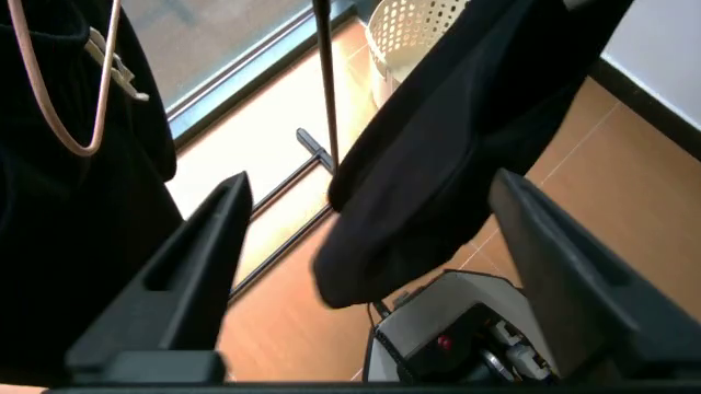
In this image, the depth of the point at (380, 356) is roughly 83.2 cm.
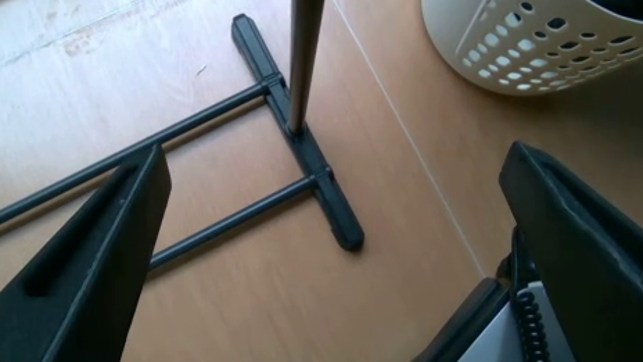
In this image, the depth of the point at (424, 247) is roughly 70.1 cm.
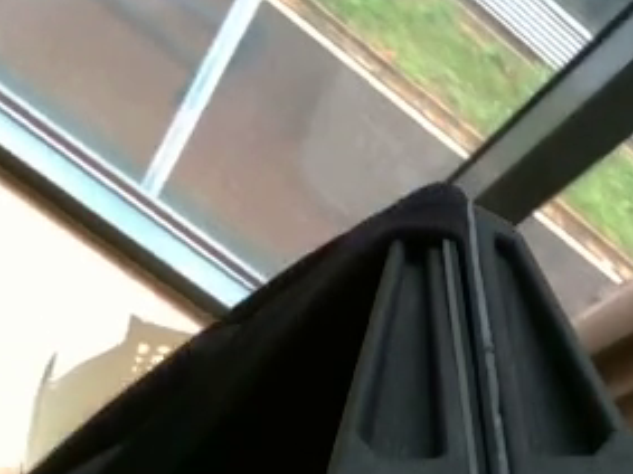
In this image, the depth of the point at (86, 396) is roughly 102.7 cm.
